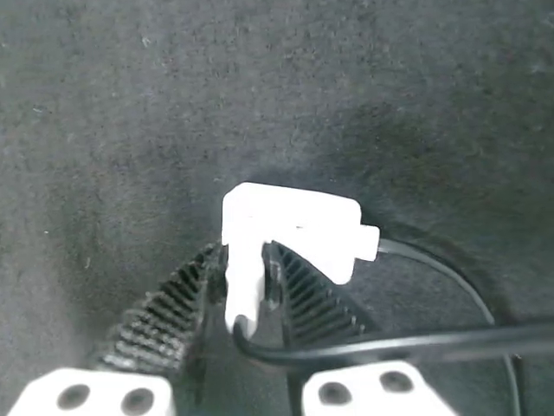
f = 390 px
**How far is the two-prong plug seen at <242, 295> from where the picture was taken? (in m) Just the number.**
0.117

**How far does the spot at pixel <518, 145> lie from the point of view of this shot? (in m) Just the number.**
0.129

**how far away is the outlet socket seen at <294, 228> from the camera in this shot
(in m) Just the number.**
0.141

